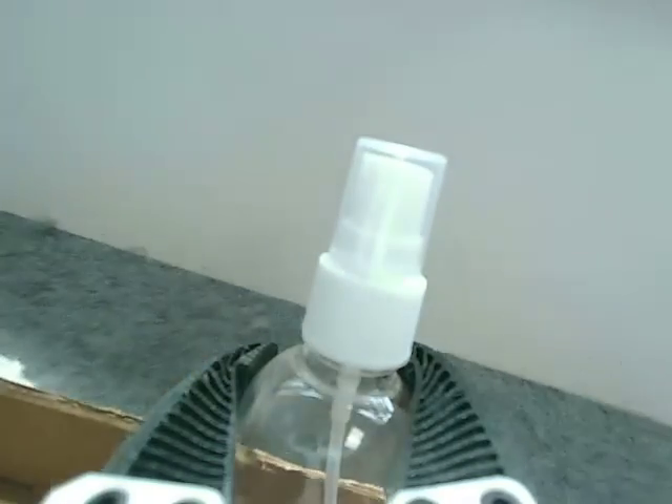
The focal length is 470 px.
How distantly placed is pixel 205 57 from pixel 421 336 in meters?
0.203

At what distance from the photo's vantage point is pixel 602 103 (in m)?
0.231

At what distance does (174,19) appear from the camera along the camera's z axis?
250mm

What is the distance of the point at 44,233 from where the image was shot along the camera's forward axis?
30.0 centimetres

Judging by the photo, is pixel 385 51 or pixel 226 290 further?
pixel 226 290

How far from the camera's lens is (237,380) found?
10.5 cm

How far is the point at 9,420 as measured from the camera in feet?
0.492

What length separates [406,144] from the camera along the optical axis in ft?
0.833

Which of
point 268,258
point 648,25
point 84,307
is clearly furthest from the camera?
point 268,258

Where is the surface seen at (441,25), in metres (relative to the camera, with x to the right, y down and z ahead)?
(0.045, -0.110, 0.230)

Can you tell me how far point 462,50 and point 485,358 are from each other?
6.98 inches

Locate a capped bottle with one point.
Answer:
(370, 275)

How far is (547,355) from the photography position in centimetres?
28.5

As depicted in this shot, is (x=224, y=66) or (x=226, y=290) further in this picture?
(x=226, y=290)

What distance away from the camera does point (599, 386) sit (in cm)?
28.8

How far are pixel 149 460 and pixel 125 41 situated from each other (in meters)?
0.250

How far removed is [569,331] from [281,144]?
0.198 metres

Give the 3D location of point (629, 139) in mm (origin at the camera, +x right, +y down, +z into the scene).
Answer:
(139, -56, 235)
